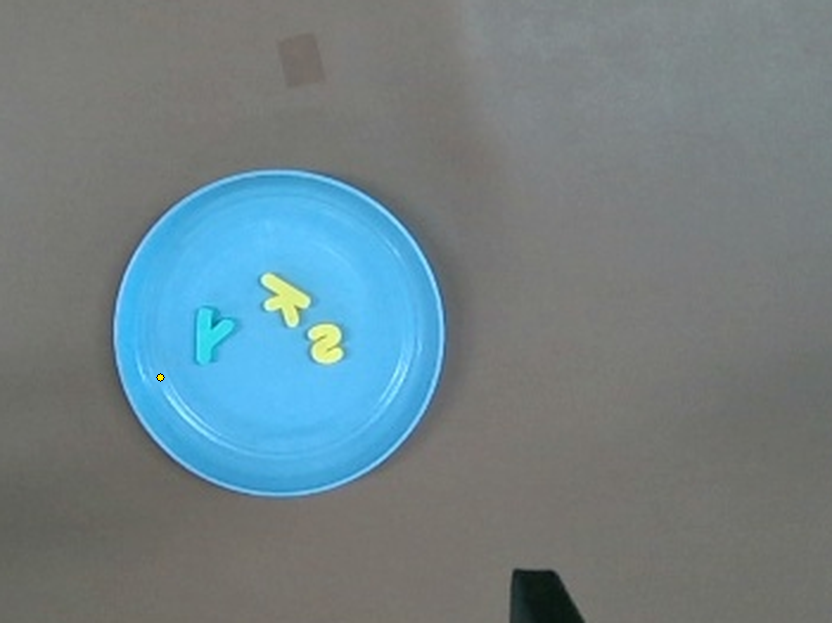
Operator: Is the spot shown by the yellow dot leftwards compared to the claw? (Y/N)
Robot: Y.
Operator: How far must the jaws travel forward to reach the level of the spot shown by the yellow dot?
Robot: 39.9 cm or so.
